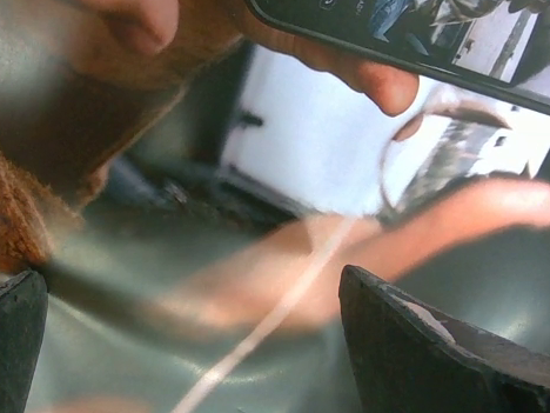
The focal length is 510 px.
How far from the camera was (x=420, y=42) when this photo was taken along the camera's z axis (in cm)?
15.1

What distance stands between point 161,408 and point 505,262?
0.14 meters

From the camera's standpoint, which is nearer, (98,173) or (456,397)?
(456,397)

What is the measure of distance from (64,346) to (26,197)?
0.169ft

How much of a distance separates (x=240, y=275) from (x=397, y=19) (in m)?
0.09

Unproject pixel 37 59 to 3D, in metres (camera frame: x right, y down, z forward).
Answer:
(-0.057, -0.035, 0.114)

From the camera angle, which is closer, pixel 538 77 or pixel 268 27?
pixel 268 27

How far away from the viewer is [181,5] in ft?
0.40

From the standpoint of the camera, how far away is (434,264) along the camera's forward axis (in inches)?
7.41

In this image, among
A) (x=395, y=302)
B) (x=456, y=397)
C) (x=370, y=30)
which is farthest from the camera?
(x=370, y=30)

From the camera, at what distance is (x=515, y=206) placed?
0.627 feet

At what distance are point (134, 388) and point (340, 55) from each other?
123mm

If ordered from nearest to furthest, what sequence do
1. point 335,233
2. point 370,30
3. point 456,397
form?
point 456,397
point 370,30
point 335,233

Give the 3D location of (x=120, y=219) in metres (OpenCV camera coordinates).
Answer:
(-0.044, 0.004, 0.139)

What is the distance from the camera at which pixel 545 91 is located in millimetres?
175

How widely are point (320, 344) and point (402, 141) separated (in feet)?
0.25

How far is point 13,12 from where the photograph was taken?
0.11 meters

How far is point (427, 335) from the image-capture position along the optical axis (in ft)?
0.32

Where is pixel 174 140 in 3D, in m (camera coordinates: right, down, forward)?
(-0.027, -0.018, 0.136)

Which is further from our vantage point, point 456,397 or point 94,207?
point 94,207

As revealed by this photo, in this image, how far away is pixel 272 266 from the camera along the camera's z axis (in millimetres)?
164

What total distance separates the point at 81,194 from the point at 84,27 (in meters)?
0.04

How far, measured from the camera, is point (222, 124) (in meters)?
0.14
